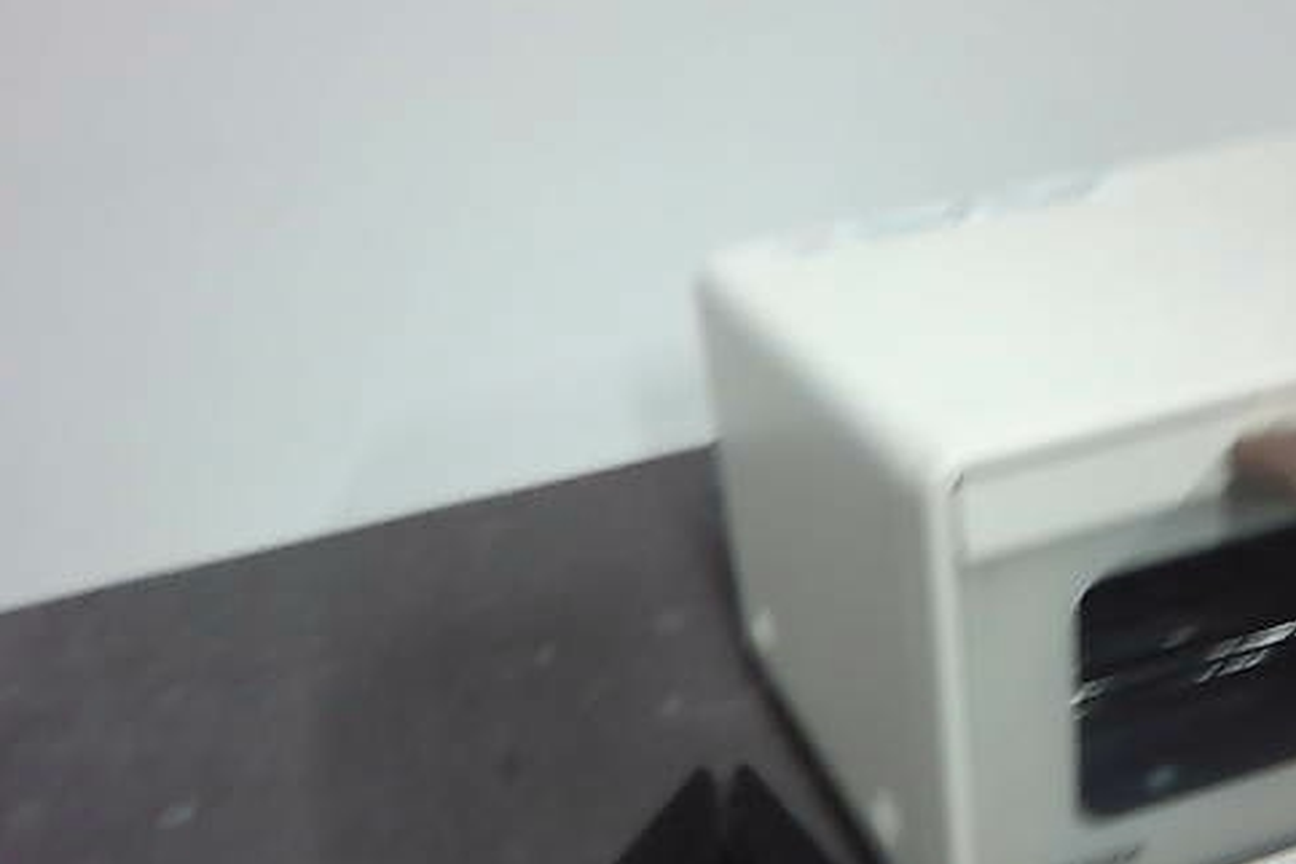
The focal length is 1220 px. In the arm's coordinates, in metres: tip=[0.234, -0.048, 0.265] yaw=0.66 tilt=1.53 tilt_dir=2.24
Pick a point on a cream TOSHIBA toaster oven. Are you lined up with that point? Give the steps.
Cream TOSHIBA toaster oven: at (868, 508)
Where the gripper would land if lowered vertically: below the image
Offset right in the image: about 0.027 m
Offset up in the image: about 0.195 m
Image right, in the arm's axes = (cos(yaw), sin(yaw)) = (cos(0.66), sin(0.66)) = (0.790, 0.613)
Image up, in the arm's axes = (-sin(yaw), cos(yaw)) = (-0.613, 0.790)
Move = offset right * image right + offset up * image up = 0.027 * (0.790, 0.613) + 0.195 * (-0.613, 0.790) = (-0.098, 0.171) m
New position = tip + move = (0.234, -0.048) + (-0.098, 0.171) = (0.136, 0.123) m
Length of the move = sqrt((-0.098)^2 + 0.171^2) = 0.197 m
Lined up (within 0.02 m)? 0.197 >= 0.02, so no
